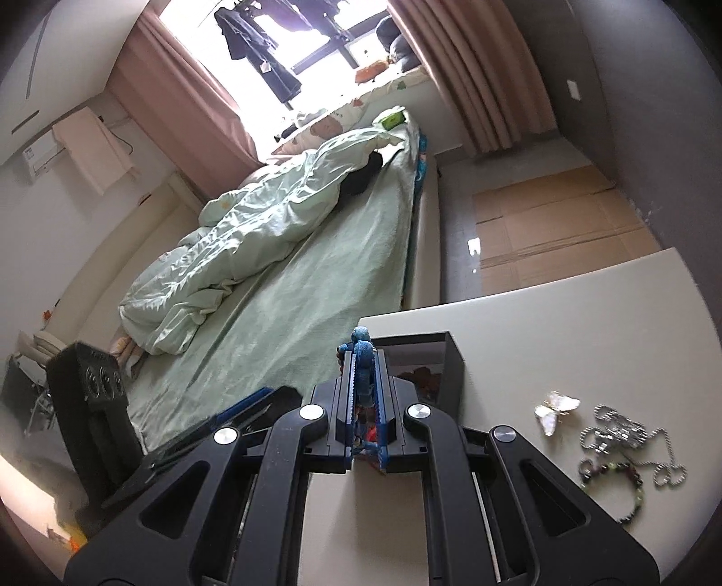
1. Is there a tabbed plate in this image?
No.
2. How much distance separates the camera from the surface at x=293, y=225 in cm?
The camera depth at the surface at x=293, y=225 is 68.9 cm.
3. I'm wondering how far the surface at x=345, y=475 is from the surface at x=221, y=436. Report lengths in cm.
Measured in 3D, the distance from the surface at x=221, y=436 to the surface at x=345, y=475 is 23.2 cm.
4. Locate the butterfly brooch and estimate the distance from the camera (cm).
x=556, y=408, 17.4 cm
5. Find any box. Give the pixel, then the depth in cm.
x=446, y=361, 21.4 cm
